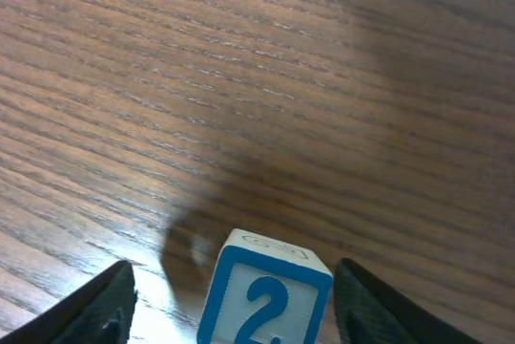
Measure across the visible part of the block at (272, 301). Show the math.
True size ≈ 2.9 cm
Endpoints: (211, 284), (323, 315)
Size in pixels = sqrt((323 - 211)^2 + (315 - 284)^2) = 116 px
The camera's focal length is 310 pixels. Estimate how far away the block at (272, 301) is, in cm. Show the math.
Distance = focal length * true size / size in pixels = 310 * 2.9 / 116 = 7.8 cm
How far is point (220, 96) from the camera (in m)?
0.115
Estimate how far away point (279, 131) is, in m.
0.113
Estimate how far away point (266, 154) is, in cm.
11.3
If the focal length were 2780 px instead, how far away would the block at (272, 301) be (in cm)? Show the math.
Distance = focal length * true size / size in pixels = 2780 * 2.9 / 116 = 69.5 cm
